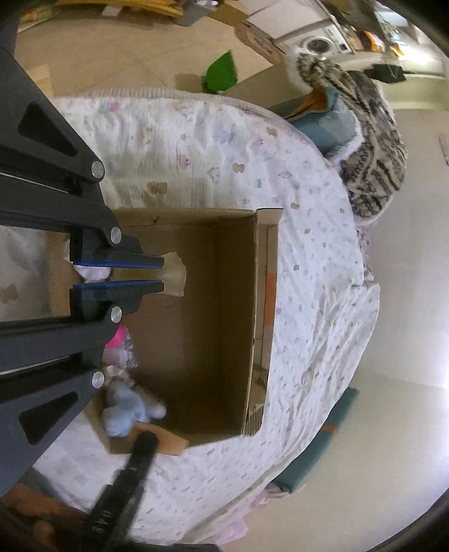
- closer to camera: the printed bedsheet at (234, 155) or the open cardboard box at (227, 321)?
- From the camera's viewpoint, the closer of the printed bedsheet at (234, 155) and the open cardboard box at (227, 321) is the open cardboard box.
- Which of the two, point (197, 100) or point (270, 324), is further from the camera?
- Of point (197, 100) and point (270, 324), the more distant from the viewpoint is point (270, 324).
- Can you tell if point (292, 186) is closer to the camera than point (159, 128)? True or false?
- False.
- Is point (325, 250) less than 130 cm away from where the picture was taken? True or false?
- True.
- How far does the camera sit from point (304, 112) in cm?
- Looking through the camera, point (304, 112) is about 31.2 cm away.
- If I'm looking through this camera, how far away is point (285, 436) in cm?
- In camera coordinates, point (285, 436) has a depth of 66.2 cm.
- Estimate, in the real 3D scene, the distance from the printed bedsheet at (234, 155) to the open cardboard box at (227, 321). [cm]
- The distance of the printed bedsheet at (234, 155) from the open cardboard box at (227, 321) is about 26.7 cm.
